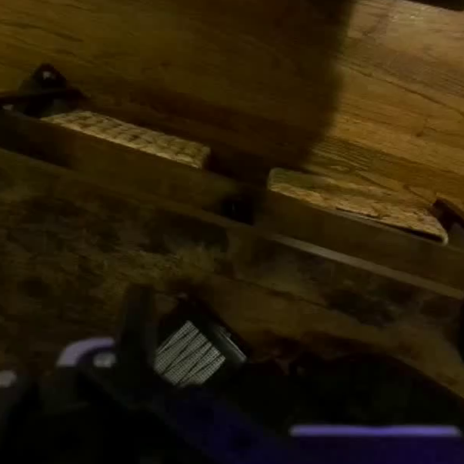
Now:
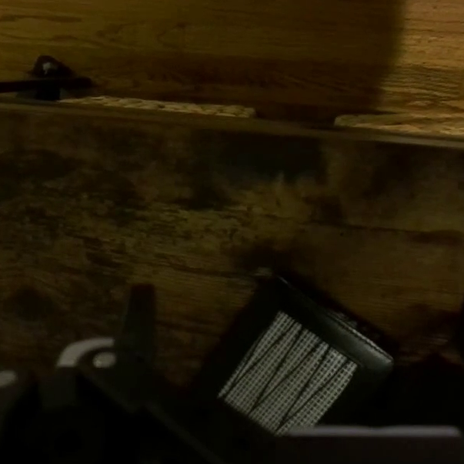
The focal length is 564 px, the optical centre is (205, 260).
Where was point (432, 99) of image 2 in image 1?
[348, 167]
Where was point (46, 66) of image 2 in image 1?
[46, 74]
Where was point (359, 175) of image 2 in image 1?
[245, 252]
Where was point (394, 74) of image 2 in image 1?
[324, 141]
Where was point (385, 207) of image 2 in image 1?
[256, 272]
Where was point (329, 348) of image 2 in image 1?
[212, 346]
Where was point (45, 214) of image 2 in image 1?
[57, 236]
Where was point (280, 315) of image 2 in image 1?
[187, 322]
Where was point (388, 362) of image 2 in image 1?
[243, 359]
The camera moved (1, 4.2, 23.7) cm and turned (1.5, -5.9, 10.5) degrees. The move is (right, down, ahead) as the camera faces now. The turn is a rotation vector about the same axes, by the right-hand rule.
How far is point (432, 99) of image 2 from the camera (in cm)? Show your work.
Match in image 1: (348, 167)
Lens distortion: small
Without the rotation = (348, 167) rotated by (-1.5, 5.9, -10.5) degrees = (392, 149)
Parallax in y = 149 − 99 = 50 px
Pixels from centre = 149 − 260 = -111 px
Depth = (focal length × move down − pixels from centre × move ahead) ÷ parallax = (564 × 4.2 − (-111) × 23.7) ÷ 50 = (2368.8 − (-2630.7)) ÷ 50 = 4999.5 ÷ 50 = 100.0 cm
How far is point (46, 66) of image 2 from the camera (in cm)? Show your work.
Match in image 1: (46, 74)
Lens distortion: small
Without the rotation = (46, 74) rotated by (-1.5, 5.9, -10.5) degrees = (79, 120)
Parallax in y = 120 − 66 = 54 px
Pixels from centre = 120 − 260 = -140 px
Depth = (focal length × move down − pixels from centre × move ahead) ÷ parallax = (564 × 4.2 − (-140) × 23.7) ÷ 54 = (2368.8 − (-3318)) ÷ 54 = 5686.8 ÷ 54 = 105.3 cm
